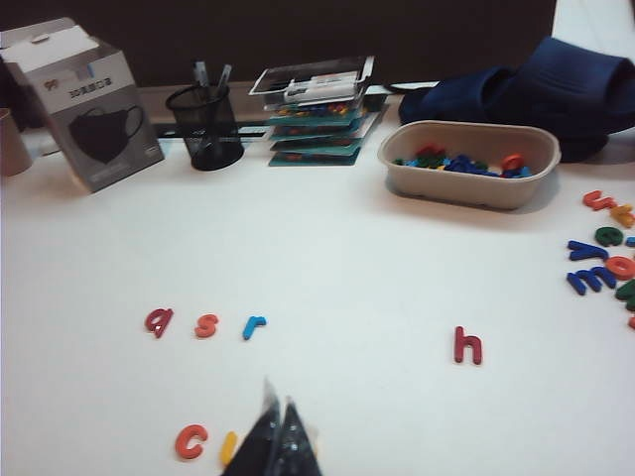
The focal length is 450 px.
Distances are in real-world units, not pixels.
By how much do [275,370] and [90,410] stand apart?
0.156 meters

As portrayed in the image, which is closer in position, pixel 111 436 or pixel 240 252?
pixel 111 436

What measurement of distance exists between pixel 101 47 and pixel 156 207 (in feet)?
0.776

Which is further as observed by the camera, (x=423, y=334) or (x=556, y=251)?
(x=556, y=251)

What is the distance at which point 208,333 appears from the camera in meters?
0.415

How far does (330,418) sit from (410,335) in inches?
3.81

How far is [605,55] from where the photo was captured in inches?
20.05

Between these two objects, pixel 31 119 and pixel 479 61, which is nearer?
pixel 479 61

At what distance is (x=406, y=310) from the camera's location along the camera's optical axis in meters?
0.402

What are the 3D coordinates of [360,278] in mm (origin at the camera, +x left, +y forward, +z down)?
(-37, 443, 41)

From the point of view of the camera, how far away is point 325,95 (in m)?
0.648

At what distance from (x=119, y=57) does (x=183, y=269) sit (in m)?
0.332

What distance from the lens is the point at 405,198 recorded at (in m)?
0.533

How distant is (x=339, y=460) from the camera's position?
30.9cm

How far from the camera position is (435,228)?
48.3 cm

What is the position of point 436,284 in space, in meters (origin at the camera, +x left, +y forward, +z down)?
(-0.105, 0.421, 0.044)

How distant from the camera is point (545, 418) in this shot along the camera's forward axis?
12.15 inches

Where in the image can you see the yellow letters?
[227,446]
